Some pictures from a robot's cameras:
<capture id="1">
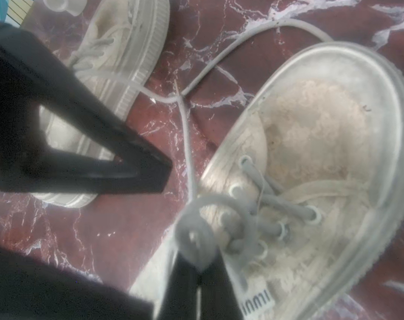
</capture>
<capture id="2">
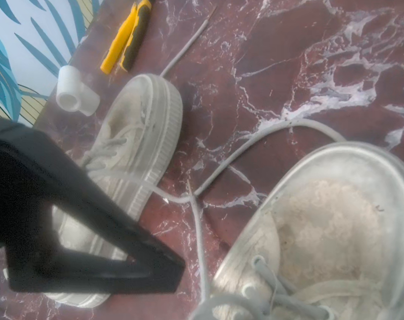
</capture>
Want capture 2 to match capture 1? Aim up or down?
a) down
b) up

a

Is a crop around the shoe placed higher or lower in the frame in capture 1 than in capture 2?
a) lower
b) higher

b

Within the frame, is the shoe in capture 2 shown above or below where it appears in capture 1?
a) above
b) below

b

